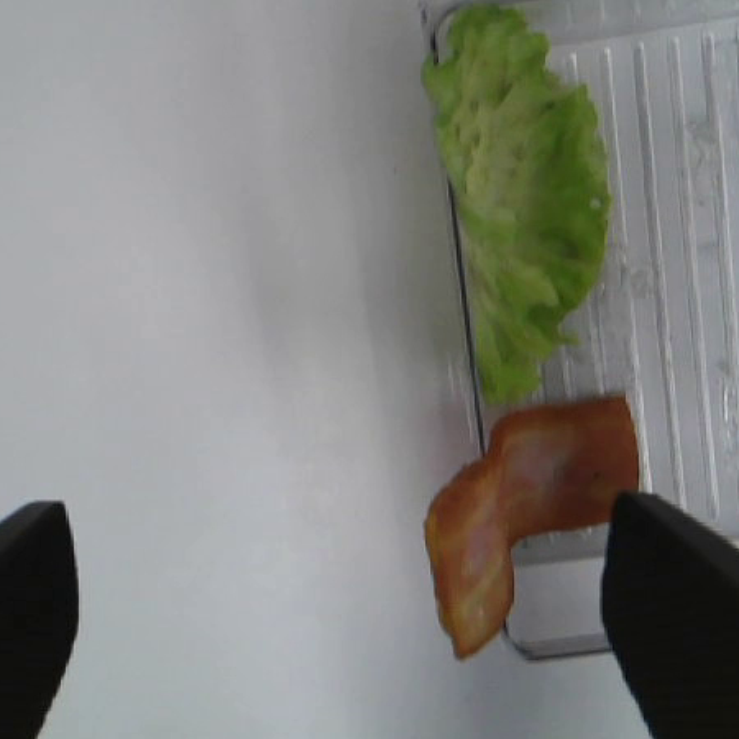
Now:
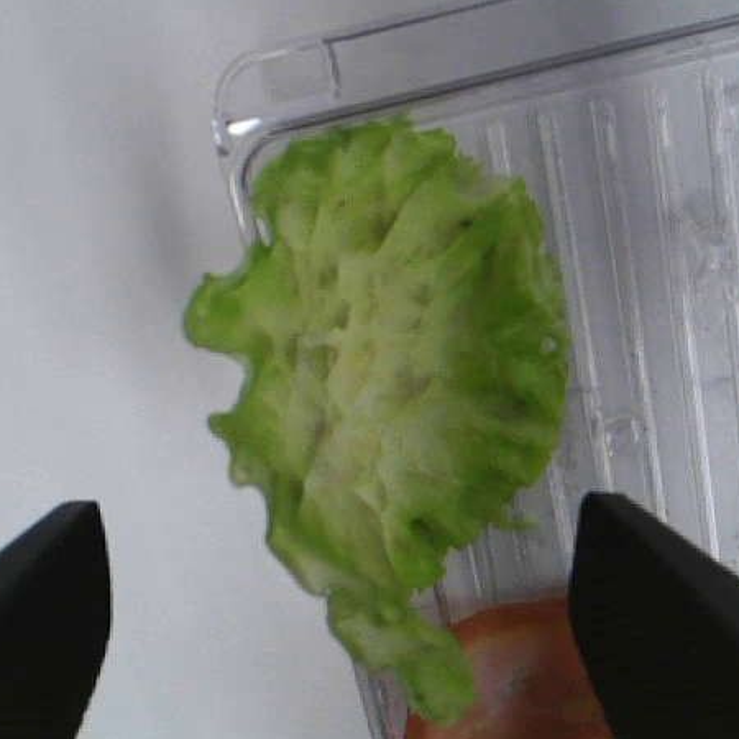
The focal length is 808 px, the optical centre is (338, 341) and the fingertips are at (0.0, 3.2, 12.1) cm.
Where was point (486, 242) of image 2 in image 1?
[559, 129]
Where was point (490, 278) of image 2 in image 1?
[559, 153]
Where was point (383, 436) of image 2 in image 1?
[485, 248]
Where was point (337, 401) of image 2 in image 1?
[469, 197]
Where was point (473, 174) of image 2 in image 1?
[555, 82]
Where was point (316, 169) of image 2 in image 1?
[477, 32]
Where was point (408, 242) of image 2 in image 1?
[514, 109]
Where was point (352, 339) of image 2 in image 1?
[479, 159]
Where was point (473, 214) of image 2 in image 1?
[554, 101]
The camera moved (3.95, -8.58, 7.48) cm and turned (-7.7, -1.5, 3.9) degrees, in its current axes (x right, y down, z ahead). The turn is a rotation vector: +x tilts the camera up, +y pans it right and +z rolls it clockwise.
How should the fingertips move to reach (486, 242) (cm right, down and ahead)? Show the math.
In image 1: (559, 129)
Lens distortion: small
Corrected for the turn = (559, 129) rotated by (7.7, 1.5, -3.9) degrees = (573, -11)
Parallax in y = -11 - 242 = -253 px
Pixels from centre = -11 - 341 = -352 px
Depth = (focal length · move down - pixels from centre · move ahead) / parallax = (808 · (-8.58) - (-352) · 7.48) / (-253) = (-6932.64 - (-2632.96)) / (-253) = -4299.68 / (-253) = 17.0 cm
Right of the camera = (x - centre x) · depth / focal length = (486 - 338) · 17.0 / 808 = 3.1 cm
Down from the camera = (y - centre y) · depth / focal length = (242 - 341) · 17.0 / 808 = -2.1 cm
From the fingertips = (right, down, depth) - fingertips = (3.1, -2.1, 17.0) - (0.0, 3.2, 12.1) = (3.1, -5.3, 4.9) cm
Would the fingertips close on that exact spot? no
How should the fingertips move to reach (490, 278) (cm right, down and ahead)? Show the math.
In image 1: (559, 153)
Lens distortion: small
Corrected for the turn = (559, 153) rotated by (7.7, 1.5, -3.9) degrees = (574, 16)
Parallax in y = 16 - 278 = -262 px
Pixels from centre = 16 - 341 = -325 px
Depth = (focal length · move down - pixels from centre · move ahead) / parallax = (808 · (-8.58) - (-325) · 7.48) / (-262) = (-6932.64 - (-2431)) / (-262) = -4501.64 / (-262) = 17.2 cm
Right of the camera = (x - centre x) · depth / focal length = (490 - 338) · 17.2 / 808 = 3.2 cm
Down from the camera = (y - centre y) · depth / focal length = (278 - 341) · 17.2 / 808 = -1.3 cm
From the fingertips = (right, down, depth) - fingertips = (3.2, -1.3, 17.2) - (0.0, 3.2, 12.1) = (3.2, -4.5, 5.1) cm
Would the fingertips close on that exact spot? no
